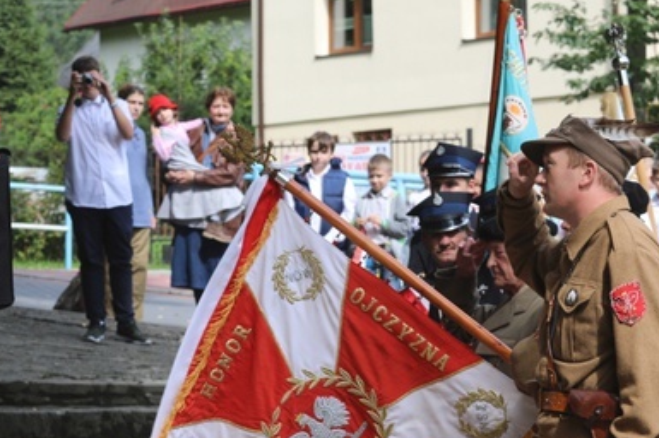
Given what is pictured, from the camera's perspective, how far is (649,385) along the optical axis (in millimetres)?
5904

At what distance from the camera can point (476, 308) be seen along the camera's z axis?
793cm

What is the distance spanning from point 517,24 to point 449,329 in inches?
66.5

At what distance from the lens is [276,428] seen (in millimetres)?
7651

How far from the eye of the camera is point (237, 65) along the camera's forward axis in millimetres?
45543

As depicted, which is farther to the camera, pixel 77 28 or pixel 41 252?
pixel 77 28

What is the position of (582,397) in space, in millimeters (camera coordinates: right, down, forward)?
(846, 599, 6075)

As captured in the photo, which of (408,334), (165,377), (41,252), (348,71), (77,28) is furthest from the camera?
(77,28)

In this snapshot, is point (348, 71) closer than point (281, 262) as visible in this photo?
No

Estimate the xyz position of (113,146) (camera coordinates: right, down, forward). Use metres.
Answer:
(-1.61, -0.55, 13.40)

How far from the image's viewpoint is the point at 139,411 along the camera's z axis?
37.4 feet

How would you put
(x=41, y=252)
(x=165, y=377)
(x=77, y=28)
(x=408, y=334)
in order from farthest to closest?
(x=77, y=28) → (x=41, y=252) → (x=165, y=377) → (x=408, y=334)

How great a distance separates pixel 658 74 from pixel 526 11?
795 cm

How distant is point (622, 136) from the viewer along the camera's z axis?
6.52m

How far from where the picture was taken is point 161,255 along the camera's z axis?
3142 centimetres

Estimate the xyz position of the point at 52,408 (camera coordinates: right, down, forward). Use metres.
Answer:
(-1.78, 1.22, 11.46)

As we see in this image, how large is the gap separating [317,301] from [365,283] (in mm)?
228

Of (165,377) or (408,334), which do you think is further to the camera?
(165,377)

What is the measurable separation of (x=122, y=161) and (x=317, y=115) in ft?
82.7

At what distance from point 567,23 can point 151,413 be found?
17.1 meters

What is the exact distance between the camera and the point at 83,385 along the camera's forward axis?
1160cm

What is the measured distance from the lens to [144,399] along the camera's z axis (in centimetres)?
1169

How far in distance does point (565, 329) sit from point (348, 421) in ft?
5.44
